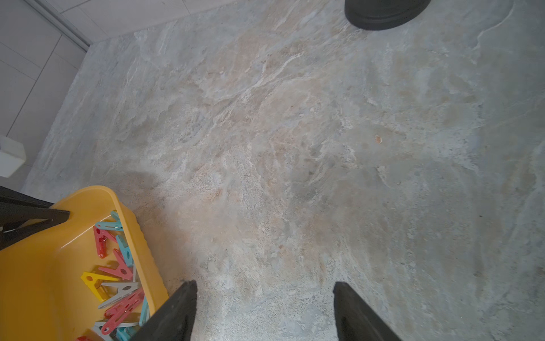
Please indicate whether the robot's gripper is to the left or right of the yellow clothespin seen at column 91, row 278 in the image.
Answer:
right
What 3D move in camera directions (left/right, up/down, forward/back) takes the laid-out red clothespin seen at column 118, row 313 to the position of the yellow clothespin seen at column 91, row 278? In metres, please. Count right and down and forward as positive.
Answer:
-0.058, -0.030, +0.026
